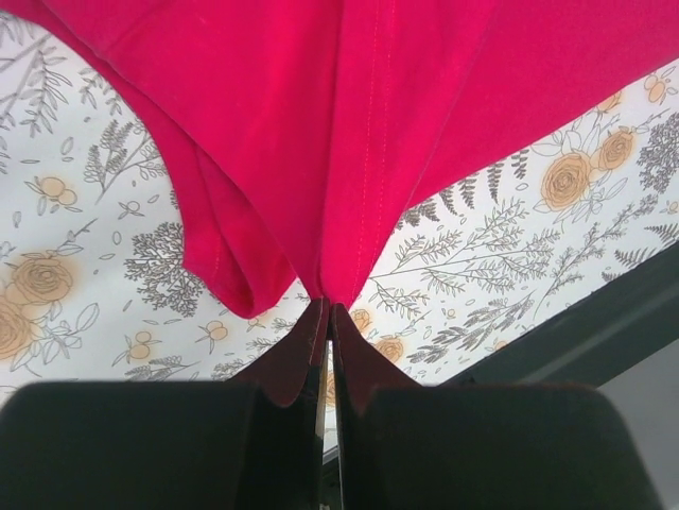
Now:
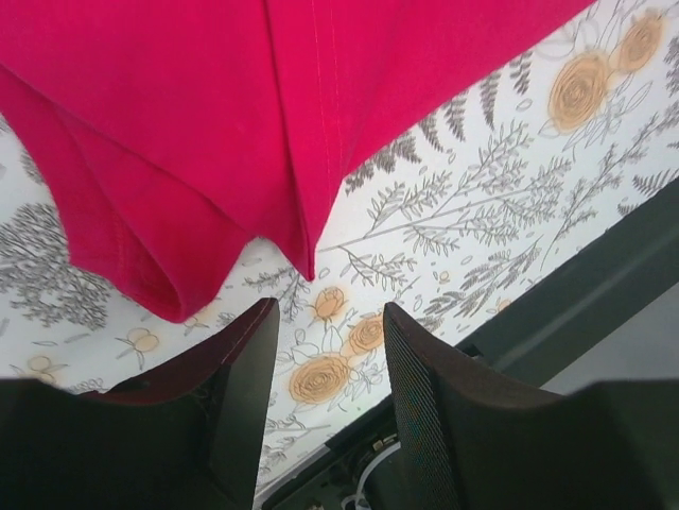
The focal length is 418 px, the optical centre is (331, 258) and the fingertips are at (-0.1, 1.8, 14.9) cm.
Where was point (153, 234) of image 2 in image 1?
[243, 251]
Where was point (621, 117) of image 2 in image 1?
[602, 202]
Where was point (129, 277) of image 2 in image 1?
[219, 281]
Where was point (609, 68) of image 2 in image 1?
[590, 165]
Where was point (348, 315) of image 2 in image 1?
[371, 334]
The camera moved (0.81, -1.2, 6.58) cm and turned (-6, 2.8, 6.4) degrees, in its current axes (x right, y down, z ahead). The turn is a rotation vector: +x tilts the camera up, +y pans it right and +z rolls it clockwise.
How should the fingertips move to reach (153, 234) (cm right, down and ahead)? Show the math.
In image 1: (243, 251)
Lens distortion: small
Corrected for the turn = (243, 251) rotated by (6, -2.8, -6.4) degrees = (218, 218)
Shift in x = 218 − 153 = 65 px
Pixels from centre = 218 − 331 = -113 px
Depth = (focal length × move right − pixels from centre × move ahead) ÷ shift = (418 × 0.81 − (-113) × 6.58) ÷ 65 = (338.58 − (-743.54)) ÷ 65 = 1082.12 ÷ 65 = 16.6 cm
Right of the camera = (x − centre x) × depth ÷ focal length = (153 − 331) × 16.6 ÷ 418 = -7.1 cm
Down from the camera = (y − centre y) × depth ÷ focal length = (234 − 258) × 16.6 ÷ 418 = -1.0 cm
Offset = (right, down, depth) − fingertips = (-7.1, -1.0, 16.6) − (-0.1, 1.8, 14.9) = (-7.0, -2.8, 1.7) cm
Is that point where the fingertips would close? no
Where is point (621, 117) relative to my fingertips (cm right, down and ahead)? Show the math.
In image 1: (602, 202)
Lens distortion: small
Corrected for the turn = (602, 202) rotated by (6, -2.8, -6.4) degrees = (570, 130)
Shift in x = 570 − 621 = -51 px
Pixels from centre = 570 − 331 = 239 px
Depth = (focal length × move right − pixels from centre × move ahead) ÷ shift = (418 × 0.81 − 239 × 6.58) ÷ (-51) = (338.58 − 1572.62) ÷ (-51) = -1234.04 ÷ (-51) = 24.2 cm
Right of the camera ≈ 17.1 cm
Down from the camera ≈ -8.3 cm
Offset = (right, down, depth) − fingertips = (17.1, -8.3, 24.2) − (-0.1, 1.8, 14.9) = (17.2, -10.1, 9.3) cm
Is that point where the fingertips would close? no
